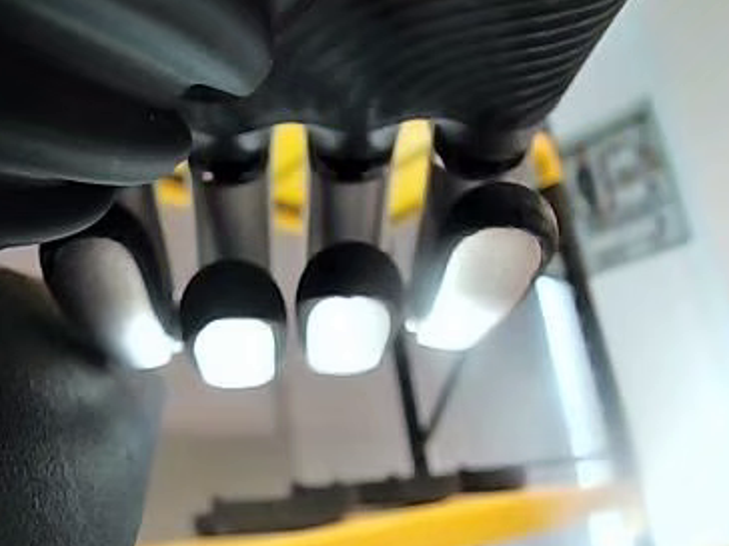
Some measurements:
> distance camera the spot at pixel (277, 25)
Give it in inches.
2.8 in.
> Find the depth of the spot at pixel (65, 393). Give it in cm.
10.2 cm.
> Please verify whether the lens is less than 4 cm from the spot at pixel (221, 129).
No.
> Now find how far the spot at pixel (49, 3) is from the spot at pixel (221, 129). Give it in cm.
4.8 cm.
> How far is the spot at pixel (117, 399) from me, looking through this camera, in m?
0.110 m.
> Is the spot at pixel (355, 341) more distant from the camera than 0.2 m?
No.
